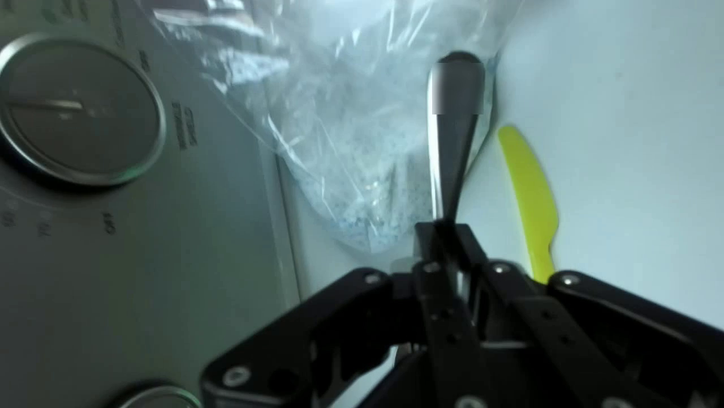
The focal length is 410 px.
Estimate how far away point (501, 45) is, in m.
0.272
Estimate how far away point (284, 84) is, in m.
0.255
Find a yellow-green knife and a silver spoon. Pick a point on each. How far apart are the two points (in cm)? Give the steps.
Yellow-green knife: at (531, 192), depth ≈ 26.9 cm
Silver spoon: at (456, 136), depth ≈ 17.0 cm
Gap across the image ≈ 7.3 cm
Depth gap = 26.9 - 17.0 = 9.9 cm
Distance = sqrt(gap across the image^2 + depth gap^2) = sqrt(7.3^2 + 9.9^2) = 12.3 cm
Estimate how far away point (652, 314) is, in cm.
10.5
